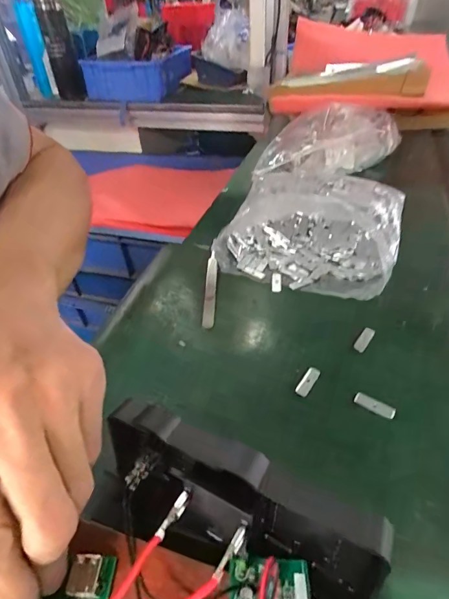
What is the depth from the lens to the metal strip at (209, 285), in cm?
34.6
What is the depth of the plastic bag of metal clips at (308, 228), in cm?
39.4
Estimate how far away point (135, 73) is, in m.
0.86
